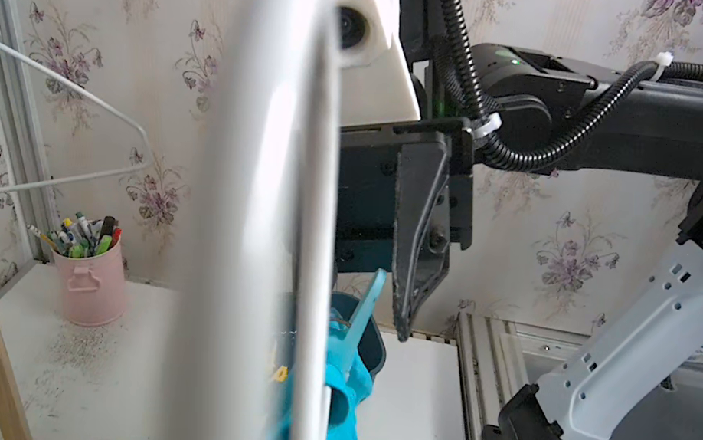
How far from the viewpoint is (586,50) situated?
68.2 cm

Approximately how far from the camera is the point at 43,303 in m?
0.746

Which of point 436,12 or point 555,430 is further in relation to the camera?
point 555,430

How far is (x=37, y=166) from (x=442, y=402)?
72.1cm

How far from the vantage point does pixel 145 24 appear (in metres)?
0.711

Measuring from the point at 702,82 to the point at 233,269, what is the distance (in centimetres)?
40.0

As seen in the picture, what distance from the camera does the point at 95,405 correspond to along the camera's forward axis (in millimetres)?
612

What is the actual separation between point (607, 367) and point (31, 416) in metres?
0.637

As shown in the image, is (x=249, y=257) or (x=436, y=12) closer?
(x=249, y=257)

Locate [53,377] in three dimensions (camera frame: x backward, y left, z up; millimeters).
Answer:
(-637, 395, -195)

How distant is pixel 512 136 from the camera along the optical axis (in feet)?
1.035

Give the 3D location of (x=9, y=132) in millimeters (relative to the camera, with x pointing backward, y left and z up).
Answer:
(-767, 536, 128)

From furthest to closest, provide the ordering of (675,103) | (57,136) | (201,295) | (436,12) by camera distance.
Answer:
(57,136) > (675,103) > (436,12) > (201,295)

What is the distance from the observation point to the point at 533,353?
81.9cm

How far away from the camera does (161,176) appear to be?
816mm

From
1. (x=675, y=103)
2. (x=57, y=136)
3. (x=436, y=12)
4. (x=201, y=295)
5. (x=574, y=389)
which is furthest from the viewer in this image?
(x=57, y=136)

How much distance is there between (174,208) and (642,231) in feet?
2.352

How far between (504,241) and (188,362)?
797 millimetres

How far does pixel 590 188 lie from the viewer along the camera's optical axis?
2.498ft

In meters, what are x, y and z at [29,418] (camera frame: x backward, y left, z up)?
(-0.581, 0.393, -0.227)

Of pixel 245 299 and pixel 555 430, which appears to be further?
pixel 555 430

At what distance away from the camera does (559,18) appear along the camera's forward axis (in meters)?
0.670

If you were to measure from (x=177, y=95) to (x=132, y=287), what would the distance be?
0.971 ft
